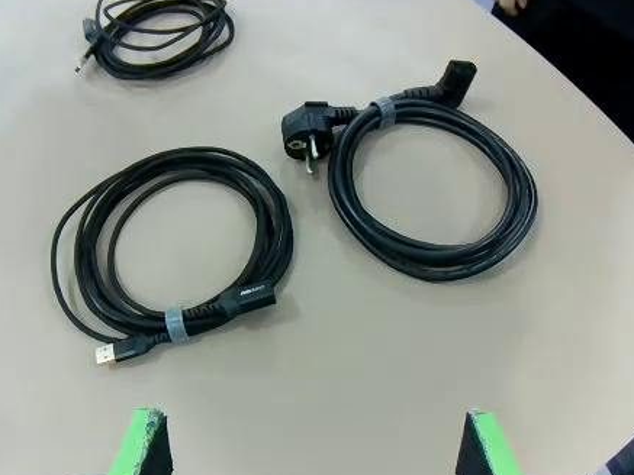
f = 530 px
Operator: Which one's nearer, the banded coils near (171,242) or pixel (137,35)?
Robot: banded coils near (171,242)
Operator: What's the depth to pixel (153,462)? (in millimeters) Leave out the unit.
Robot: 108
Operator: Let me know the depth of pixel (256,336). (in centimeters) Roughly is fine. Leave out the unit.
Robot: 32
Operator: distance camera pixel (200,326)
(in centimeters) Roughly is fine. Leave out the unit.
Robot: 31
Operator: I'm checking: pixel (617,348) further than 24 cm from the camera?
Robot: yes
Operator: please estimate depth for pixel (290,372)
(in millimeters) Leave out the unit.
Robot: 304
